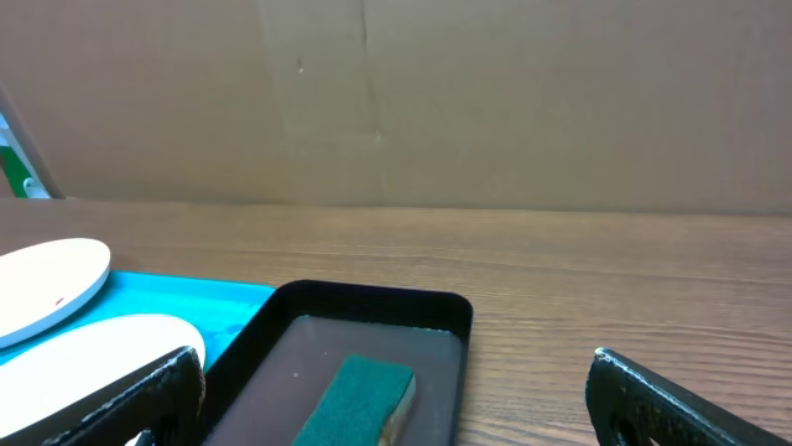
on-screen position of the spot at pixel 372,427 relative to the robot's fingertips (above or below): below
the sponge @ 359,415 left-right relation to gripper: left
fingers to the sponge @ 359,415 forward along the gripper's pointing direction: 11.7 centimetres
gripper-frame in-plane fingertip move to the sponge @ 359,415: left: 2.3 centimetres and down: 15.7 centimetres
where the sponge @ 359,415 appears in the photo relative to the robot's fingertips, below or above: below
